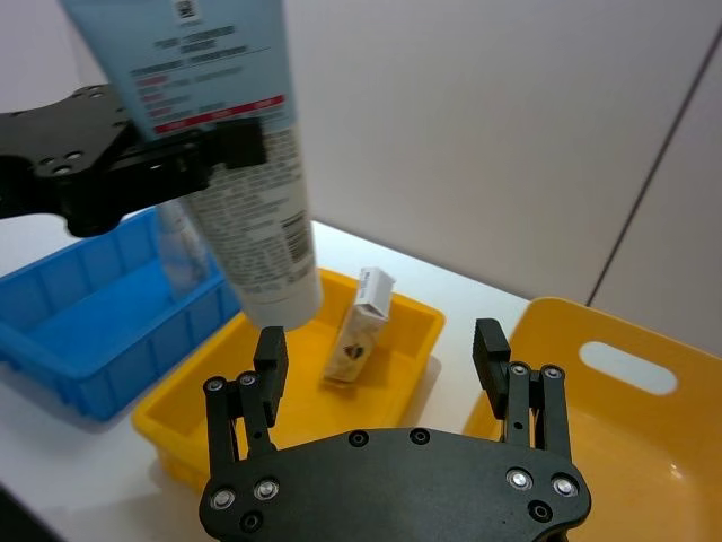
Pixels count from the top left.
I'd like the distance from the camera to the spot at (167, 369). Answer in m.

0.442m

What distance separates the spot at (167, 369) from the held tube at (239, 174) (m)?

0.330m

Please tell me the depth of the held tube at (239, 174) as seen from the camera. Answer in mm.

180mm

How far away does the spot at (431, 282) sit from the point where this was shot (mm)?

608mm

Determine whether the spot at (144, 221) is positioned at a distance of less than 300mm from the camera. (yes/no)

no

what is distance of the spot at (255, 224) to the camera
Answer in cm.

19.5cm

